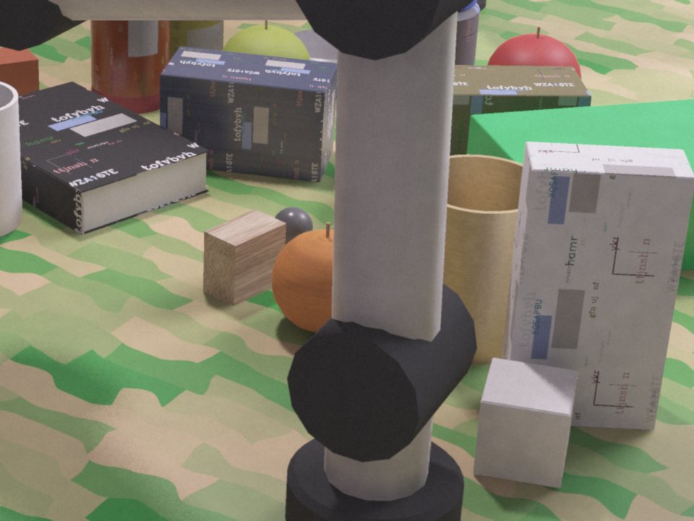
1. What depth would a depth sensor at the camera report for the point at x=209, y=268 in cm? Tell me briefly.
114.0 cm.
2. What's the camera depth reading for the block seen at x=241, y=256 in cm? Answer in a sentence.
It's 112.4 cm away.
3. How much further from the camera does the point at x=87, y=58 appear to be than the point at x=358, y=139 in cm? Tell me briefly.
by 72.0 cm
